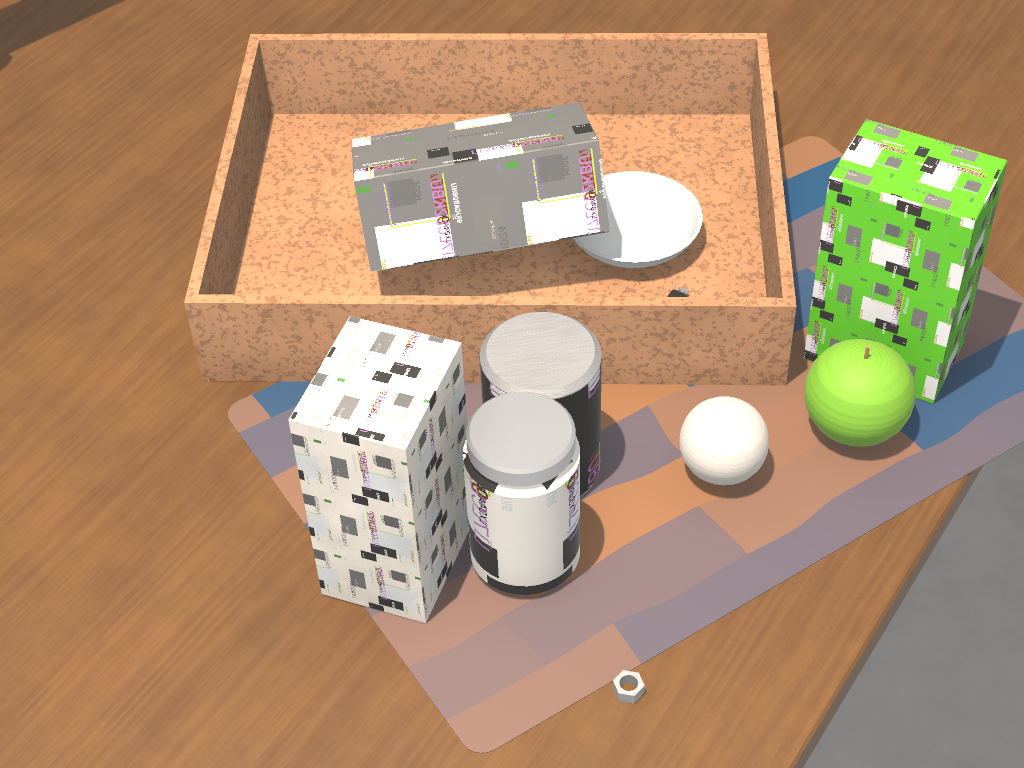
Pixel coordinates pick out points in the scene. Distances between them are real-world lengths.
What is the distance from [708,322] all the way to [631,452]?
99 millimetres

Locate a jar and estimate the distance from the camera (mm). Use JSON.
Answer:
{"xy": [522, 492], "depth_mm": 951}

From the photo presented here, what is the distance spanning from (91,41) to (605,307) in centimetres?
59.6

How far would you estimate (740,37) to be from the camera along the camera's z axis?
4.214ft

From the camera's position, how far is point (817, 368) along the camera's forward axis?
3.532ft

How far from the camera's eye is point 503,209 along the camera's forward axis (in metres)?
1.144

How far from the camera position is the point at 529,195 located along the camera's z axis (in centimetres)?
114.1

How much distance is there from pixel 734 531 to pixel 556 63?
1.437ft

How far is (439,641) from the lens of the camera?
1.005 m

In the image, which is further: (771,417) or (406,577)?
(771,417)

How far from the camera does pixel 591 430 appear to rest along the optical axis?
3.402ft

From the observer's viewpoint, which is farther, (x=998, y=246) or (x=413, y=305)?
(x=998, y=246)

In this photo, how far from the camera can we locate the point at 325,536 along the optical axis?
38.70 inches

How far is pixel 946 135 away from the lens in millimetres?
1315

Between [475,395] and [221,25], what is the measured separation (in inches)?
19.48

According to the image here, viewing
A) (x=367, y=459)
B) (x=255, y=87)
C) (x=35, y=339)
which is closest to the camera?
(x=367, y=459)

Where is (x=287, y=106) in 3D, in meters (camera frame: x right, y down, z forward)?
(-0.180, -0.223, 1.347)

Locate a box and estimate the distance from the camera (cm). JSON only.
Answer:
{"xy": [903, 248], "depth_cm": 104.5}

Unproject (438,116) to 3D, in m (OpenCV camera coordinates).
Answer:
(-0.059, -0.215, 1.345)
